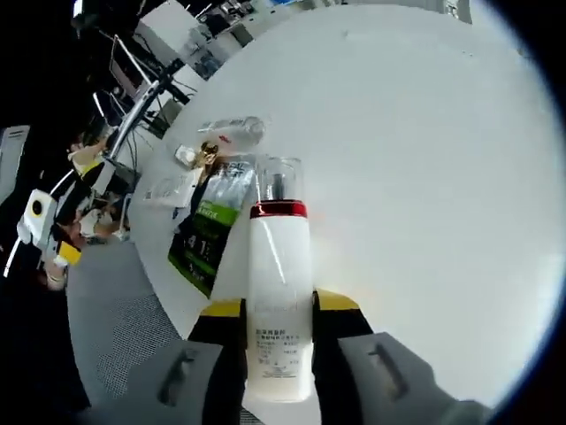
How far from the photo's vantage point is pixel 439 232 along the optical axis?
9.4 cm

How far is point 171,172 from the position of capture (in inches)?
12.11

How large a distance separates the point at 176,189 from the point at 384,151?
0.26 meters

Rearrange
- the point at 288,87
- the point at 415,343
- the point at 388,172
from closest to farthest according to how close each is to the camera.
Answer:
the point at 415,343, the point at 388,172, the point at 288,87

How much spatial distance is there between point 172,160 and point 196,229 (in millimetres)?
219

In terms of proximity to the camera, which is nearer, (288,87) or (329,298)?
(329,298)

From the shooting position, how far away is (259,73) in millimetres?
298

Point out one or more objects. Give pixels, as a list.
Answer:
- grey mesh seat [115,310]

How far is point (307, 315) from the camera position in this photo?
0.295 ft

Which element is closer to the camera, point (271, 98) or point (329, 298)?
point (329, 298)

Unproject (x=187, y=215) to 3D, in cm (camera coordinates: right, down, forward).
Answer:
(-12.1, 0.5, 21.9)

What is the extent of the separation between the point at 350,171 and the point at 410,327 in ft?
0.42

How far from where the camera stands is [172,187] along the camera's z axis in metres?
0.24

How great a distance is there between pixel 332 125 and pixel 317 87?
3.27 inches

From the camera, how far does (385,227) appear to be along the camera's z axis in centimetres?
11.6

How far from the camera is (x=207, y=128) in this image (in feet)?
0.77

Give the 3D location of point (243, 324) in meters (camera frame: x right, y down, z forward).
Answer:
(-0.020, 0.059, 0.085)

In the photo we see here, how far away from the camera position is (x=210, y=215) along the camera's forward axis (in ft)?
0.64
